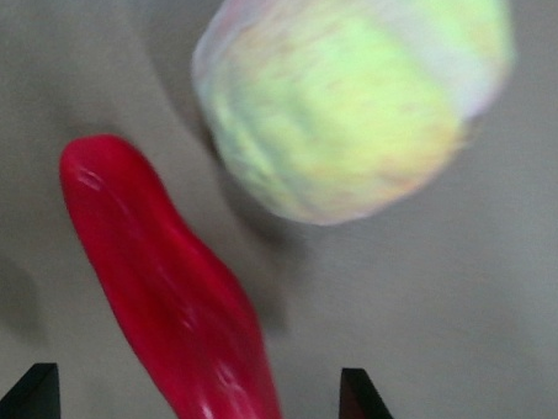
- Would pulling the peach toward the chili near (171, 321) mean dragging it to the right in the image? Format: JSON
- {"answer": "no"}
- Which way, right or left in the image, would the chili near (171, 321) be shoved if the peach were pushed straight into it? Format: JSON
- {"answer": "left"}
